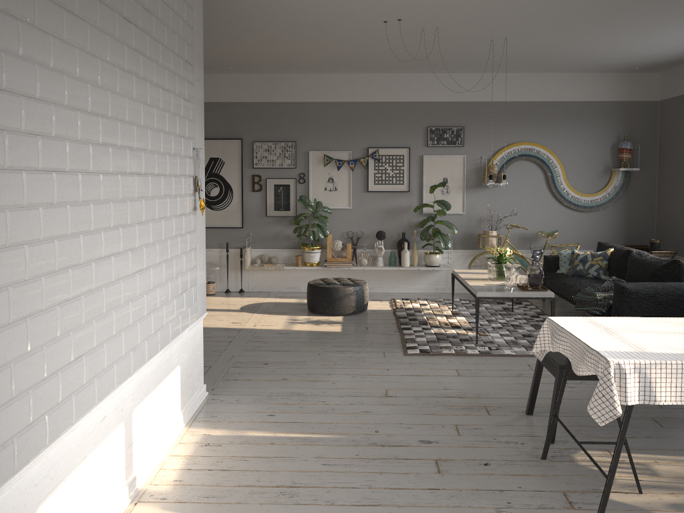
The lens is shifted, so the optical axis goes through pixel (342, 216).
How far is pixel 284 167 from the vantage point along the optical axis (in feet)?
26.7

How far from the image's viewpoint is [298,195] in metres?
8.17

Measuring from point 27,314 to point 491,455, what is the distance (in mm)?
2517

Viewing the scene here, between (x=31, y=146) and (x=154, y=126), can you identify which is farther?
(x=154, y=126)

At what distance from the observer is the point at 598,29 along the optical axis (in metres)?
5.72

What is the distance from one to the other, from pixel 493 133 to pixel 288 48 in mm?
3150

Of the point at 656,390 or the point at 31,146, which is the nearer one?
the point at 31,146

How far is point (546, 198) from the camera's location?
808 cm

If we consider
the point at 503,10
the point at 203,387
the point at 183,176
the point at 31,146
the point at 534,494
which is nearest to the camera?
the point at 31,146

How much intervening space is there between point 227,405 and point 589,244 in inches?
232

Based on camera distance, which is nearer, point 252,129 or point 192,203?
point 192,203

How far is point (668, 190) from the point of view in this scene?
25.3 ft

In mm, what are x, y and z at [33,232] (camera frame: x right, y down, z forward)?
(-1024, 55, 1959)

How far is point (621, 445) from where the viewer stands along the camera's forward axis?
2507 millimetres

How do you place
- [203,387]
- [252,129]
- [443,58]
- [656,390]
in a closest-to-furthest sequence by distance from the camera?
1. [656,390]
2. [203,387]
3. [443,58]
4. [252,129]

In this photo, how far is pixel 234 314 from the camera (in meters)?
6.78

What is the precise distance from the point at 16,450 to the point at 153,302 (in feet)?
4.19

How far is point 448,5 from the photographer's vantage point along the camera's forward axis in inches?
195

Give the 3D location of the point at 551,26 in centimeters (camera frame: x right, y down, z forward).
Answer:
(198, -180, 560)

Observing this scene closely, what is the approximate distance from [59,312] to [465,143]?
262 inches

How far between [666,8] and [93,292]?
5027mm

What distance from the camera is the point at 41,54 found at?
201cm

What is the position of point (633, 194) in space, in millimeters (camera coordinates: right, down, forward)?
(3966, -300, 8039)
